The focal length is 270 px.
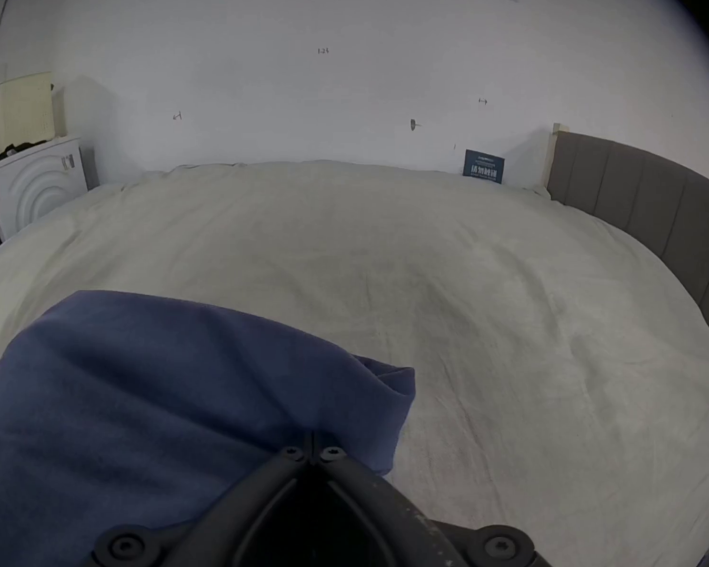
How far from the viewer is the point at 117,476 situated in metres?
0.065

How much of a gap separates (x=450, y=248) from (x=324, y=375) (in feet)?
0.761

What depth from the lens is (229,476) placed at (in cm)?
8.6

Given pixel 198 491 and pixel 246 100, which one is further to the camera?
pixel 246 100

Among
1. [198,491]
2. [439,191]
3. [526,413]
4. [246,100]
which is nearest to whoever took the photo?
[198,491]

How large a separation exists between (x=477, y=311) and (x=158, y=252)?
31.4 cm

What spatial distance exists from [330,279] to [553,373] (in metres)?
0.182

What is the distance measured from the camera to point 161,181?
0.676 metres

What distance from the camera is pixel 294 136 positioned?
95.1 cm

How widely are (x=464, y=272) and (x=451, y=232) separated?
0.341 ft

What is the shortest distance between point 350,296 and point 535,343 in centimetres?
14.6

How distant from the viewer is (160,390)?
10.0 cm

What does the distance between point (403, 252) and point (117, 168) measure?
5.067 ft

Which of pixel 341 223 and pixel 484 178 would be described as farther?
pixel 484 178

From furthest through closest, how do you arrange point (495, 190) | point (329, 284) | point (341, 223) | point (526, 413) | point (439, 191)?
point (495, 190) → point (439, 191) → point (341, 223) → point (329, 284) → point (526, 413)

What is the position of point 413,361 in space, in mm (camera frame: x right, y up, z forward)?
(35, -45, 153)

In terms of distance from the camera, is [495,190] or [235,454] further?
[495,190]

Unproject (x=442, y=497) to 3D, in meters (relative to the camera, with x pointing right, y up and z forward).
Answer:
(0.042, -0.089, 0.088)

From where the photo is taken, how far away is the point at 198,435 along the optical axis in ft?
0.310

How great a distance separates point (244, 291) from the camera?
0.630 ft

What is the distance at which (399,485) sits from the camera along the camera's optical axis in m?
0.094

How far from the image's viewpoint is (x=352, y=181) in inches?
22.14

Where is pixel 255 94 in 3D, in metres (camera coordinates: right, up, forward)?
(-0.351, 0.757, 0.857)
